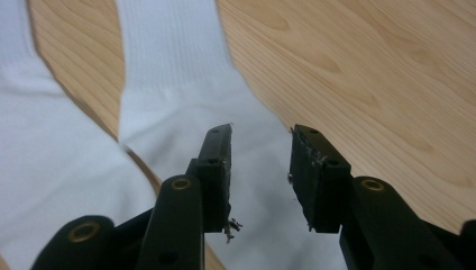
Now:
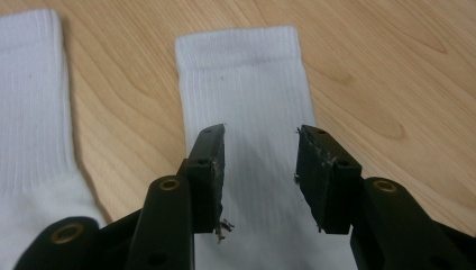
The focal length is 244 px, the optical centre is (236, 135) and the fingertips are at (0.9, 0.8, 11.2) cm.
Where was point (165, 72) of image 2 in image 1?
out of view
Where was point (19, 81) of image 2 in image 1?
out of view
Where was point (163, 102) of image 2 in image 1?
[103, 10]
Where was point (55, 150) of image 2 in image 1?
[18, 42]
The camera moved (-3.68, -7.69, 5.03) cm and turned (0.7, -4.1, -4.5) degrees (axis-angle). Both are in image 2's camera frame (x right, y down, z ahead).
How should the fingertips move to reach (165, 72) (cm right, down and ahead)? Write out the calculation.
Same point in image 1: out of view, so can't triangulate
Depth ≈ 13.8 cm
Right of the camera = (x - centre x) * depth / focal length = (165 - 236) * 13.8 / 244 = -4.0 cm
Down from the camera = (y - centre y) * depth / focal length = (72 - 135) * 13.8 / 244 = -3.6 cm
Offset = (right, down, depth) - fingertips = (-4.0, -3.6, 13.8) - (0.9, 0.8, 11.2) = (-4.9, -4.4, 2.6) cm
Between the fingers? no
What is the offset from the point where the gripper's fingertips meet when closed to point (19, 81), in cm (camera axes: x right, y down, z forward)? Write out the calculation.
Same point in image 1: out of view, so can't triangulate
Depth ≈ 12.9 cm
Right of the camera = (x - centre x) * depth / focal length = (19 - 236) * 12.9 / 244 = -11.5 cm
Down from the camera = (y - centre y) * depth / focal length = (81 - 135) * 12.9 / 244 = -2.9 cm
Offset = (right, down, depth) - fingertips = (-11.5, -2.9, 12.9) - (0.9, 0.8, 11.2) = (-12.4, -3.7, 1.7) cm
Between the fingers? no
